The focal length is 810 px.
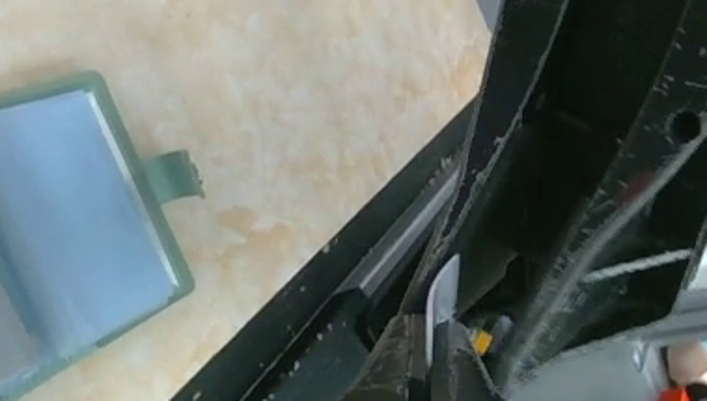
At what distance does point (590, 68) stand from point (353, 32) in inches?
12.96

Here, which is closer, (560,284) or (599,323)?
(560,284)

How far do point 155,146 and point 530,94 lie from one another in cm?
21.5

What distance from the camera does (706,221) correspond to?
8.53 inches

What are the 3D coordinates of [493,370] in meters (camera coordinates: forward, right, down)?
(0.182, 0.032, 0.039)

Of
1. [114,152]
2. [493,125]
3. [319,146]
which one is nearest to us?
[493,125]

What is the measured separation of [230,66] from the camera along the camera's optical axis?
433 millimetres

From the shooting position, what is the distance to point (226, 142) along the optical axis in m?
0.417

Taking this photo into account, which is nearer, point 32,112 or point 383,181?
point 32,112

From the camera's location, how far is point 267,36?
0.464 meters

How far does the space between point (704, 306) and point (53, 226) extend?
0.650 m

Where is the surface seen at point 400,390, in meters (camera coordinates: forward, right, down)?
(0.104, 0.006, 0.025)

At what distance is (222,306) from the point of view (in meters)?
0.389

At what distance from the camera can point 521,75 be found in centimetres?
21.6

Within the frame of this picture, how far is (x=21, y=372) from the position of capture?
11.58 inches

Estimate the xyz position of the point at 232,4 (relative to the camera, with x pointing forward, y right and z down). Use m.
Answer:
(0.448, -0.064, -0.105)

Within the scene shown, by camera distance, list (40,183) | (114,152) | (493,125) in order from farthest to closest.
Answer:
(114,152) → (40,183) → (493,125)

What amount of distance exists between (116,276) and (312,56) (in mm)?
210

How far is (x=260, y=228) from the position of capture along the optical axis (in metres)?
0.422

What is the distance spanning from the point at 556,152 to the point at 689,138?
0.039 m

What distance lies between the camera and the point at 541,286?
0.617 ft

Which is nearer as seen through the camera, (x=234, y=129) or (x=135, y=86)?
(x=135, y=86)
